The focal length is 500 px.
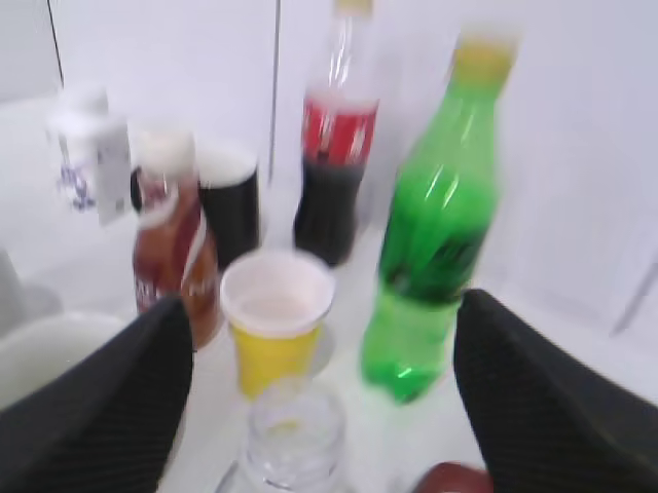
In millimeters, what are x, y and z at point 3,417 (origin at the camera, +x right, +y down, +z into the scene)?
(-47, 27, 72)

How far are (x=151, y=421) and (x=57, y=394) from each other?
0.023m

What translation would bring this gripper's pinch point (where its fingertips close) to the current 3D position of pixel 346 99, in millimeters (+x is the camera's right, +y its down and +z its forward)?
(14, -129, 284)

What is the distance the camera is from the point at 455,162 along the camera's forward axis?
0.268m

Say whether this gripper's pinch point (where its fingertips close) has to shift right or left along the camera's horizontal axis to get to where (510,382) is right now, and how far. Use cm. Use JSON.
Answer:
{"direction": "right", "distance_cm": 3.4}

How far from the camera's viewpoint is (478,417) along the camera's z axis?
4.27 inches

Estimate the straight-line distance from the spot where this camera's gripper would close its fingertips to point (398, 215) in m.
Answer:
0.180

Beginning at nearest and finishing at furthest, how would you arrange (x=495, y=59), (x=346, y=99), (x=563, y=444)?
(x=563, y=444) < (x=495, y=59) < (x=346, y=99)

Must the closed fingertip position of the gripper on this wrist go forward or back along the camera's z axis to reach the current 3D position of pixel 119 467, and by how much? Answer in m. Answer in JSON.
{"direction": "back", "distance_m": 0.038}

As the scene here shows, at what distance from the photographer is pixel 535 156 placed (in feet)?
1.518

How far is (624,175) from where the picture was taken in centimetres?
42.4

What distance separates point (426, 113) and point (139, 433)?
0.469m

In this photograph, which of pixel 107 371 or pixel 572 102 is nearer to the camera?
pixel 107 371

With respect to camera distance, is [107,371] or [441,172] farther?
[441,172]

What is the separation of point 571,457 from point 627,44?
40.8 centimetres

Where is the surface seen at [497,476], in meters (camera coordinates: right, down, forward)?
(0.033, 0.049, 0.100)

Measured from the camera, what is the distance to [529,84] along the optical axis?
1.449ft

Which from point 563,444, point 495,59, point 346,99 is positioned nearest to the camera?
point 563,444

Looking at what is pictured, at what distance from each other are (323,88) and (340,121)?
3.0cm

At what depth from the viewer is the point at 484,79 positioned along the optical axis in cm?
24.6

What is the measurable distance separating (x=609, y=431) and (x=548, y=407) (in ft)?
0.039

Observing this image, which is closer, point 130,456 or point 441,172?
point 130,456

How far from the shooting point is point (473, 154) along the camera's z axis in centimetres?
26.8

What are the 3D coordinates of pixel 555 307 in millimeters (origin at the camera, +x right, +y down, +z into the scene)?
(221, 79, 501)

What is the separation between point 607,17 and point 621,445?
0.413 m

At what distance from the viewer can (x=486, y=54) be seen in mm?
243

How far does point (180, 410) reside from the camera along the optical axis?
113 mm
